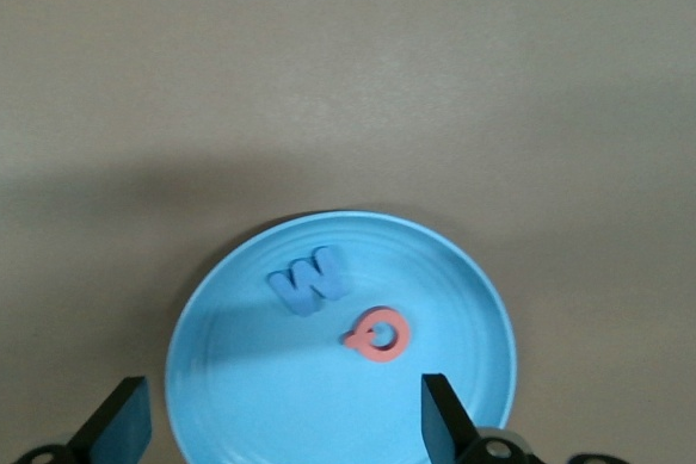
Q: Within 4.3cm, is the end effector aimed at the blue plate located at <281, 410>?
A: no
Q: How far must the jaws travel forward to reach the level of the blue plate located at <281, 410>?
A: 10.7cm
